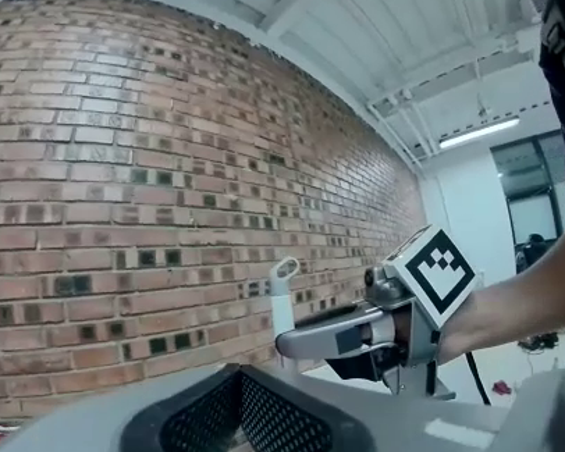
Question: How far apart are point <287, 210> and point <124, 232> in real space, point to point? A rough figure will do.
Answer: 625 millimetres

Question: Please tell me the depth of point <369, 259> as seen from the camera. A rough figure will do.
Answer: 1379 millimetres

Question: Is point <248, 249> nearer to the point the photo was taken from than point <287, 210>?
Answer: yes

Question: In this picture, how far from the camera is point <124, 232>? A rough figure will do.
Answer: 446 millimetres

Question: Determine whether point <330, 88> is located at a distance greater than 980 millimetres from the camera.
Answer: yes

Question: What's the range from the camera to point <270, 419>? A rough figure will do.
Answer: 67 millimetres

